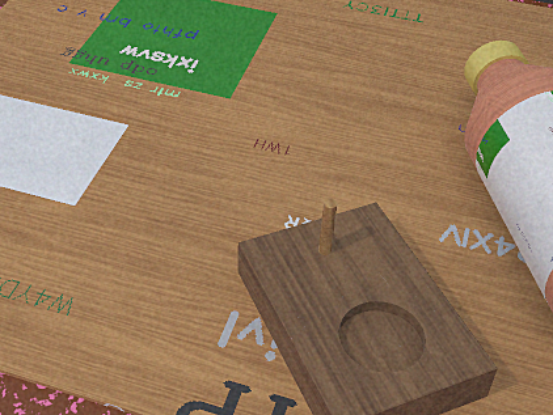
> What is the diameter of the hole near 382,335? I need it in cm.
3.3
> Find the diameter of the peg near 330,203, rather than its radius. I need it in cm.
0.5
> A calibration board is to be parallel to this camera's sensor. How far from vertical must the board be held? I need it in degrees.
45
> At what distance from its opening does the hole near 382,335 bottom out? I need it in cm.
0.6
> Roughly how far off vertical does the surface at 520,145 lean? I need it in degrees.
40
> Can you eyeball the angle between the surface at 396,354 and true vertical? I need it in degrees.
90
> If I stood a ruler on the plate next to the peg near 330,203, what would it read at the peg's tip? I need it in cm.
2.8
